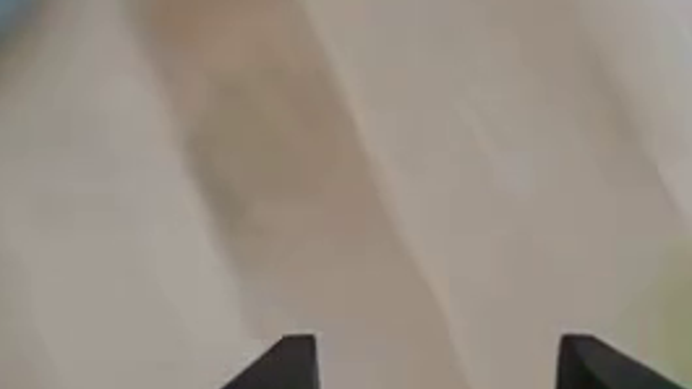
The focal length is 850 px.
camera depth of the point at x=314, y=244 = 21 centimeters
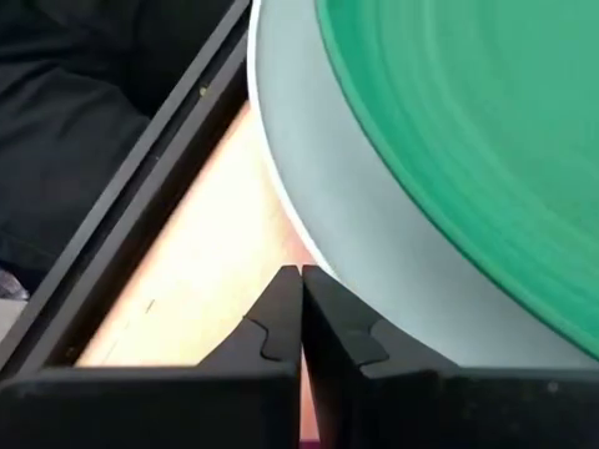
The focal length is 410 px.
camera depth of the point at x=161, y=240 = 13 centimeters
